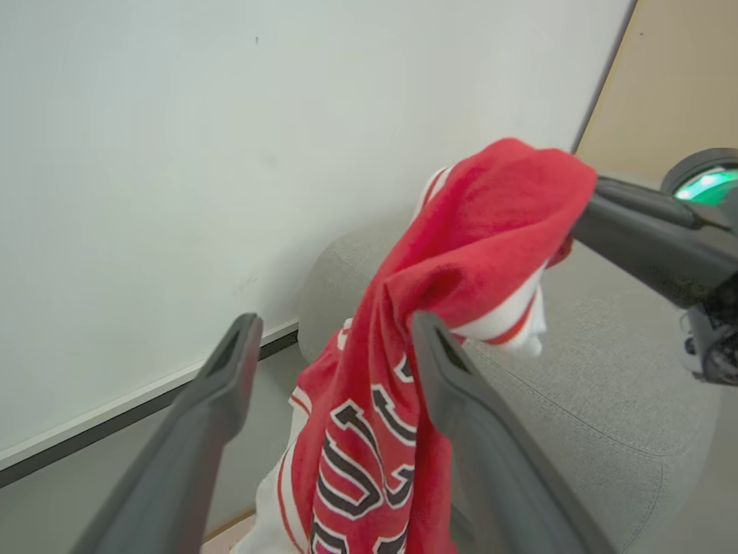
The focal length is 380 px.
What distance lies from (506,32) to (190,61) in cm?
77.8

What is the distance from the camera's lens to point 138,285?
529mm

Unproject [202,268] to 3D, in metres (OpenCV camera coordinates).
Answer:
(-0.276, -0.014, 0.601)

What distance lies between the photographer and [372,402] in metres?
0.121

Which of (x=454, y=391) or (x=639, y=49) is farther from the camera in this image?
(x=639, y=49)

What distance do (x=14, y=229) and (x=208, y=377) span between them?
1.612 feet

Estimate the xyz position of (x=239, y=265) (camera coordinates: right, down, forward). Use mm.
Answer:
(-232, -22, 656)

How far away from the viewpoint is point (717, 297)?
0.135m

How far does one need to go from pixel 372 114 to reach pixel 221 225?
1.179ft

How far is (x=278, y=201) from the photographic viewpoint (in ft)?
2.166

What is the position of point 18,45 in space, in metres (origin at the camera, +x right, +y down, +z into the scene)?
(-0.346, -0.233, 0.331)

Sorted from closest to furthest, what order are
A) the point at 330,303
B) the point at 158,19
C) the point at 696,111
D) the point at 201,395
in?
the point at 201,395 < the point at 158,19 < the point at 330,303 < the point at 696,111

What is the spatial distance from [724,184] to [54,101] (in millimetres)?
554

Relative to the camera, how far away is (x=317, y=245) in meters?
0.783

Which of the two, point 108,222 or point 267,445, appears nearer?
point 108,222

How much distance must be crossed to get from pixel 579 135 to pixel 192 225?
1.602 metres

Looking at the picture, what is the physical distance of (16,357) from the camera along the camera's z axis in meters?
0.439

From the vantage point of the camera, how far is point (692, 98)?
1134 mm

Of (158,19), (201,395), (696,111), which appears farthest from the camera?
(696,111)

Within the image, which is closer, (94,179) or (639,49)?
(94,179)

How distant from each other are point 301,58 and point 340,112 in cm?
12.3

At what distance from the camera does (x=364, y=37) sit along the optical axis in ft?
2.101

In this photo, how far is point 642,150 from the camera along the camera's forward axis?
1260 millimetres
